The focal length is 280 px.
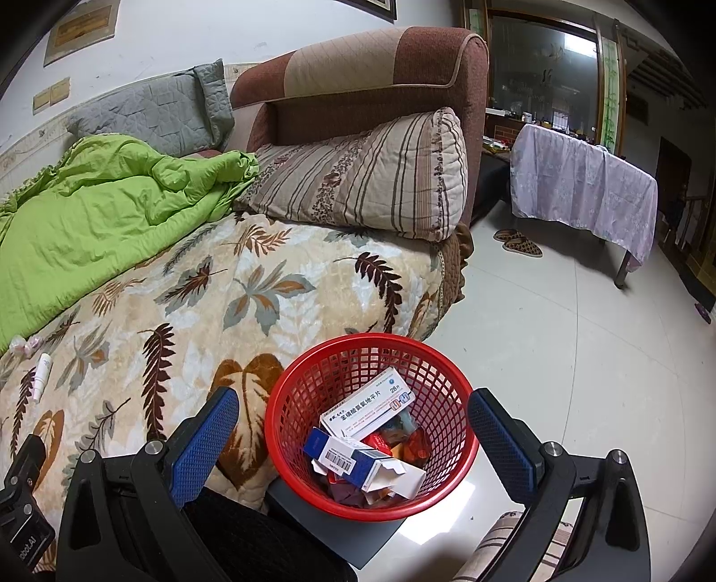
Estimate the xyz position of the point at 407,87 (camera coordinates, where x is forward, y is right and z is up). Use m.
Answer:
(0.480, 0.126, 0.520)

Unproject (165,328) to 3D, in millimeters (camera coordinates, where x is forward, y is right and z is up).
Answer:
(346, -285, -29)

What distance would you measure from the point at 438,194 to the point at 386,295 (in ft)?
0.705

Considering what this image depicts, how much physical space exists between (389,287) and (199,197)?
592mm

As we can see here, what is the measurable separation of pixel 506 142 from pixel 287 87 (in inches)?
90.66

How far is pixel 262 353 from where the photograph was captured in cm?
32.0

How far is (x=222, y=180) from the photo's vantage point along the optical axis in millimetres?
651

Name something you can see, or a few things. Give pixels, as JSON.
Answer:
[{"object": "red mesh basket", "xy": [313, 381]}, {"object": "cloth-covered table", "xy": [582, 188]}, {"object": "bottle", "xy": [41, 375]}]

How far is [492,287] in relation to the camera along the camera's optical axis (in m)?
1.127

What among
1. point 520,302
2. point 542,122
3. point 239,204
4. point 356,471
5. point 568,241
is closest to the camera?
point 356,471

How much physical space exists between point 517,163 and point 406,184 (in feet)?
4.280

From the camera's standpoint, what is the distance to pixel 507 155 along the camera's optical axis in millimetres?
1681

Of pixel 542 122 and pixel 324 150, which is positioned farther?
pixel 542 122

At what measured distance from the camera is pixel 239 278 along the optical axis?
1.357ft

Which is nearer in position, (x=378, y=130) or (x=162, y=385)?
(x=162, y=385)

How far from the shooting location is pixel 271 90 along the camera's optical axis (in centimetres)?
70.9

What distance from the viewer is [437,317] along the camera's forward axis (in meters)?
0.608

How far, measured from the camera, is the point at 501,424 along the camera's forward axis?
7.7 centimetres
